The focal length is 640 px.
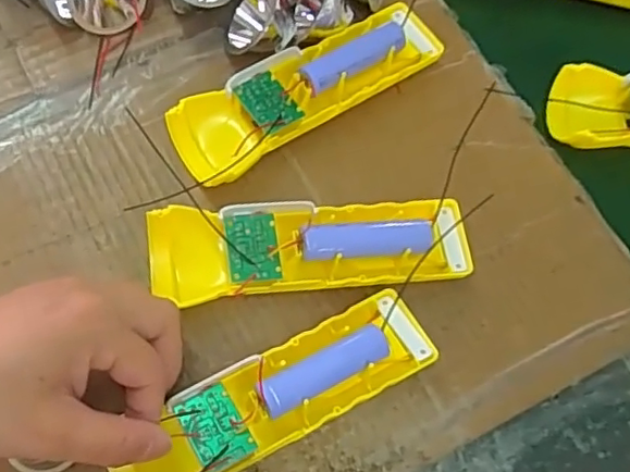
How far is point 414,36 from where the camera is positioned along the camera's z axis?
14.54 inches

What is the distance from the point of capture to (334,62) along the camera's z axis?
1.143 feet

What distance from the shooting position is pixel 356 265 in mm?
326

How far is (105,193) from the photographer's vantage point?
33.7 cm

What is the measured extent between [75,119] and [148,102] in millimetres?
42

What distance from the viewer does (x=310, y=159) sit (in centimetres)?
36.3

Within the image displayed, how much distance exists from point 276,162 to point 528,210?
136 millimetres

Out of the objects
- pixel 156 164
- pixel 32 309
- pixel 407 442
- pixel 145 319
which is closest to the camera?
pixel 32 309

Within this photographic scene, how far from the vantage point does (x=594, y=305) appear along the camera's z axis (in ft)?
1.125

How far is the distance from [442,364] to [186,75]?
0.212m

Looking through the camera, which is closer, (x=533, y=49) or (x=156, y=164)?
(x=156, y=164)

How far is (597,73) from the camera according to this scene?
38.4 centimetres

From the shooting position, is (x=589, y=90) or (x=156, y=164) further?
(x=589, y=90)

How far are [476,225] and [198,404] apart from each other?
0.568 ft

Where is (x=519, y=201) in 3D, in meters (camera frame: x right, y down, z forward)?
(0.107, -0.018, 0.360)

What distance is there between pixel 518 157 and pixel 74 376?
0.260m

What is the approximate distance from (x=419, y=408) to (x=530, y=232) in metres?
0.112

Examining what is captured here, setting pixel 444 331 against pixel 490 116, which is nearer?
pixel 444 331

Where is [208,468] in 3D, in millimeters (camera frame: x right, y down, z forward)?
(-46, 100, 269)

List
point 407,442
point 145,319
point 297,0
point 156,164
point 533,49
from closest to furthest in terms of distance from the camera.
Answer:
point 145,319
point 407,442
point 156,164
point 297,0
point 533,49

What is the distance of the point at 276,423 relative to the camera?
0.971 feet

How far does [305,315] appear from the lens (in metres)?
0.330

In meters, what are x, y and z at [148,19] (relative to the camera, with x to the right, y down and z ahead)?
(-0.099, -0.128, 0.375)
